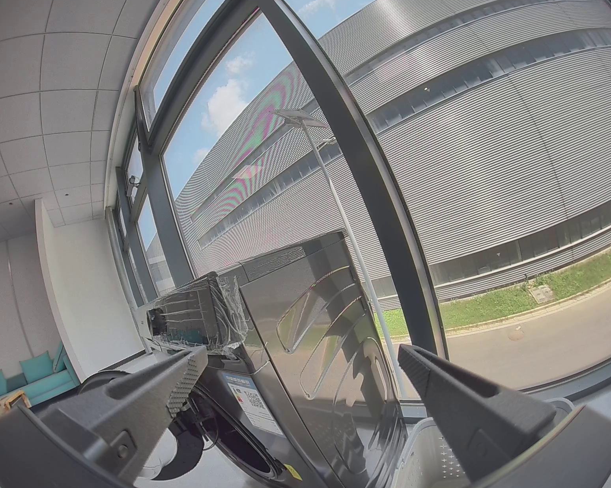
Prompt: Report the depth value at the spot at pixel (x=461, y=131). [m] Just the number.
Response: 0.420

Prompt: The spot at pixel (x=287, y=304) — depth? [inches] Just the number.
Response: 10.8

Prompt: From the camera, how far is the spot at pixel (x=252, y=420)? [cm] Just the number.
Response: 23.0

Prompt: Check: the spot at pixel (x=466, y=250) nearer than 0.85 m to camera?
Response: yes

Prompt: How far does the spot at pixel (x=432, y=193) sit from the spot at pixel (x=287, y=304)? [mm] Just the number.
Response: 485

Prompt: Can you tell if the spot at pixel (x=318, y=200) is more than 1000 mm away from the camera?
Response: no

